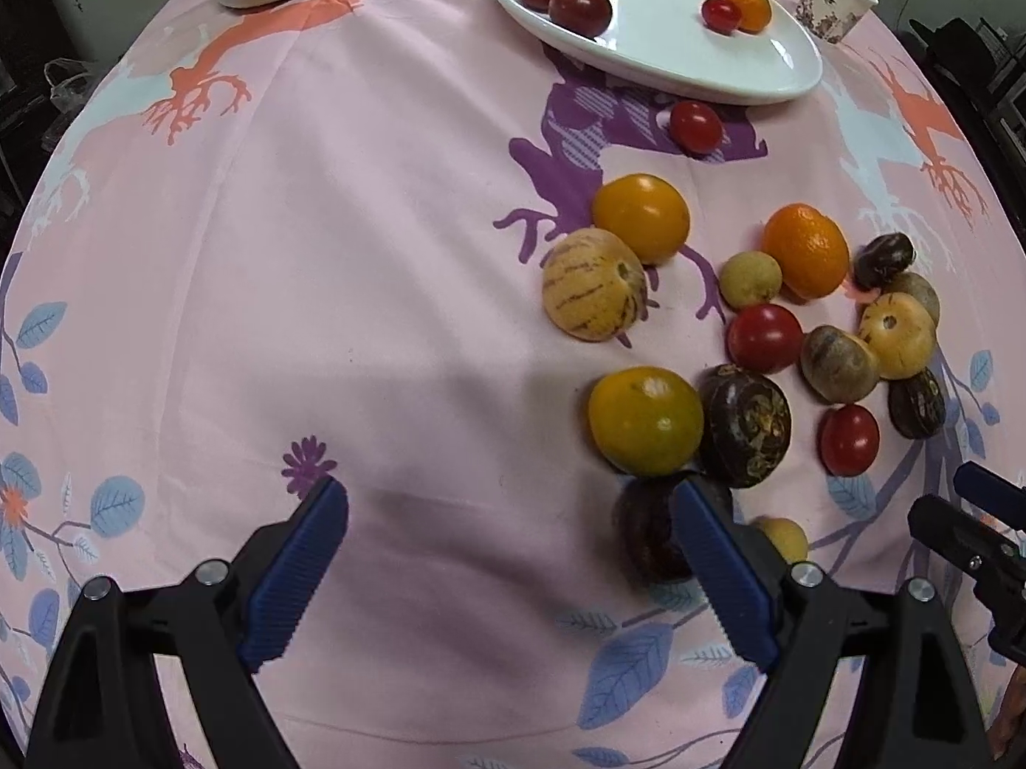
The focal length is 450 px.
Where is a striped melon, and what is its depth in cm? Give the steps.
Location: (596, 282)
Opposite edges: (553, 249), (632, 323)
Size in the image = sqrt((632 - 553)**2 + (323 - 249)**2) = 108 px
Physical size ~ 3.9 cm
Distance from the camera = focal length * physical size / size in the image = 450 * 3.9 / 108 = 16.2 cm
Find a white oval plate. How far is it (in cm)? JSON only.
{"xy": [657, 42], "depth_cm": 24.4}
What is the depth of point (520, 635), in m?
0.143
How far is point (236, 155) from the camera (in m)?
0.203
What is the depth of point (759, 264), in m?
0.171
